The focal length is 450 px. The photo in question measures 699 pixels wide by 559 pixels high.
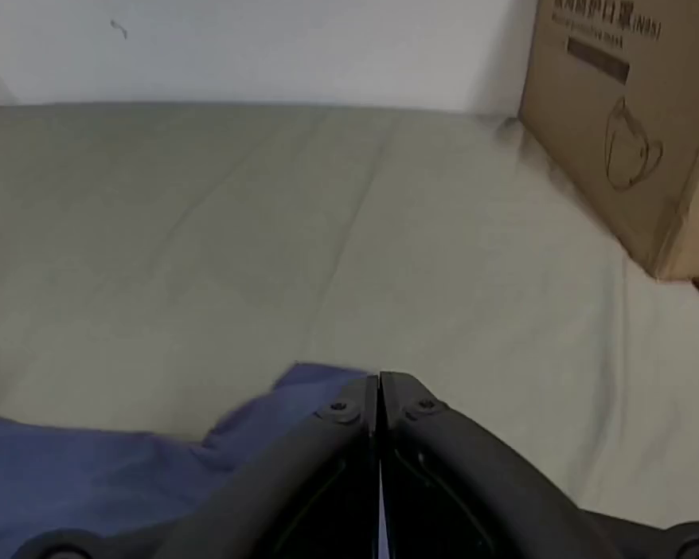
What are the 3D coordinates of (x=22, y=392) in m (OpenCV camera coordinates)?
(-0.277, 0.110, 0.322)

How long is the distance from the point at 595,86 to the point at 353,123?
1.462 feet

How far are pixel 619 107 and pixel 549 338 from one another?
37.3cm

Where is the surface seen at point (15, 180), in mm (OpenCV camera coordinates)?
(-537, -126, 589)

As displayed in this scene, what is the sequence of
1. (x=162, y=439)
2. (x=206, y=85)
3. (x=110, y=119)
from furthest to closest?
1. (x=206, y=85)
2. (x=110, y=119)
3. (x=162, y=439)

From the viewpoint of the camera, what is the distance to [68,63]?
86.9cm

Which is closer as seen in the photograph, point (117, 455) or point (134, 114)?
point (117, 455)

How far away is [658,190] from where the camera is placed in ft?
1.520

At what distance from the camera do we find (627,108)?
51.3cm

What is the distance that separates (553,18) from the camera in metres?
0.708

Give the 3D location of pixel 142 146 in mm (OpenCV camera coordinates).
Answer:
(-360, -214, 706)

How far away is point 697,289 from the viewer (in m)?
0.458

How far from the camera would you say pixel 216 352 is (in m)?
0.384

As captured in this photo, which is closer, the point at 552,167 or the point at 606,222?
the point at 606,222

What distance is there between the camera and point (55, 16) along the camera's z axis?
0.793m

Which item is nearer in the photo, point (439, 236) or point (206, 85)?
point (439, 236)

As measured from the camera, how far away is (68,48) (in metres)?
0.844

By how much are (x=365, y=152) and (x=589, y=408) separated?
52.3 centimetres

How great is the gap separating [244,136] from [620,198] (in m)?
0.613

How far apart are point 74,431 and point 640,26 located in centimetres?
76.5

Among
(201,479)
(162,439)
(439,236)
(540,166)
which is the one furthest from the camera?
(540,166)

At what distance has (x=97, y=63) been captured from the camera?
0.870m

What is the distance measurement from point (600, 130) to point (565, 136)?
0.394 ft
